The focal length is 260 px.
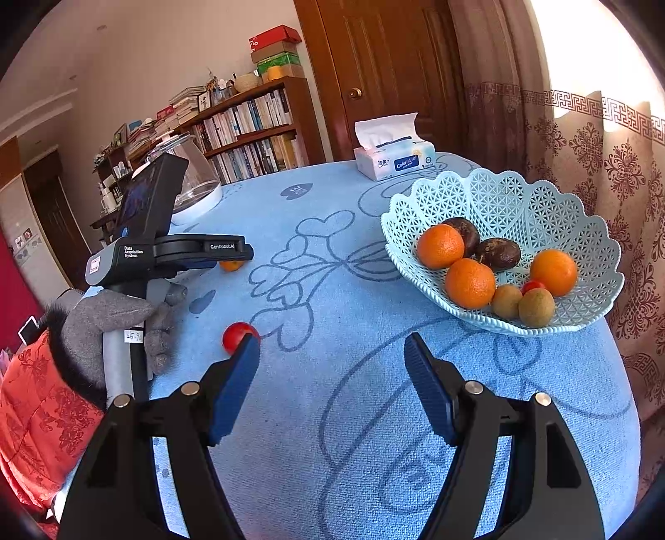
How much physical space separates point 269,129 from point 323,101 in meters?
0.343

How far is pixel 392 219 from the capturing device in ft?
0.691

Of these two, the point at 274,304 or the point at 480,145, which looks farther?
the point at 480,145

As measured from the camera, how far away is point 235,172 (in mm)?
1449

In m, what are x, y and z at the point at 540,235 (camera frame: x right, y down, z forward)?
(0.216, -0.038, 0.195)

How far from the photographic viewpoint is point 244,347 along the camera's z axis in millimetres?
102

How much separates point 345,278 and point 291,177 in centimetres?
36.5

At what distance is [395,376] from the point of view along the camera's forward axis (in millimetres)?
149

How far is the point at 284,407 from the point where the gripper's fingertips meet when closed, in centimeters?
6.3

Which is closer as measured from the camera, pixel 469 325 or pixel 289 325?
pixel 469 325

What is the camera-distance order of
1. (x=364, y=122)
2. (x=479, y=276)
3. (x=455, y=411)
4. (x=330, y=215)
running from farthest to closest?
1. (x=364, y=122)
2. (x=330, y=215)
3. (x=479, y=276)
4. (x=455, y=411)

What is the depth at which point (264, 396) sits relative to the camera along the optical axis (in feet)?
0.515

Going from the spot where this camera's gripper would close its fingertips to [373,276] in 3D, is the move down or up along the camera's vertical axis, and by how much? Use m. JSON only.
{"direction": "up", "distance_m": 0.033}

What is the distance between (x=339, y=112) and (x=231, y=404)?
4.845 ft

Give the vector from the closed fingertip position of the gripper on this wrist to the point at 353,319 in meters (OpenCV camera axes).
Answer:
(0.017, 0.000, 0.065)

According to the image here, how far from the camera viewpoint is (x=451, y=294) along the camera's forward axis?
16.7 centimetres

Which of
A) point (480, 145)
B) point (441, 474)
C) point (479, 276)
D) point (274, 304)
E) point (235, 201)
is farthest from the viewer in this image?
point (480, 145)

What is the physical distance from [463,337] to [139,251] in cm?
23.2

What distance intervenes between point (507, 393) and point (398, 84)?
1411 mm

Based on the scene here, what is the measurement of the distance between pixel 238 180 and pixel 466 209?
1.532m

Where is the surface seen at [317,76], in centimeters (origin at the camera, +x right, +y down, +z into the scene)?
(-6.8, -108.2, 110.4)

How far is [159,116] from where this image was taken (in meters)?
1.225

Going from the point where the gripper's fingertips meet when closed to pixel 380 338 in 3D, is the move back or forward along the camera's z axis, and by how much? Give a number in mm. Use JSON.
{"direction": "forward", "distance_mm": 46}

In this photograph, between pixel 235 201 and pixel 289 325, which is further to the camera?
pixel 235 201

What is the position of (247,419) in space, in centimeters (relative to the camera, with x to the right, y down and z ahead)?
(-5.6, 9.9, 14.4)

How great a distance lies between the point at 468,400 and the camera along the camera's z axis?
6.6cm

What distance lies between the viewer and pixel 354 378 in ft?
0.508
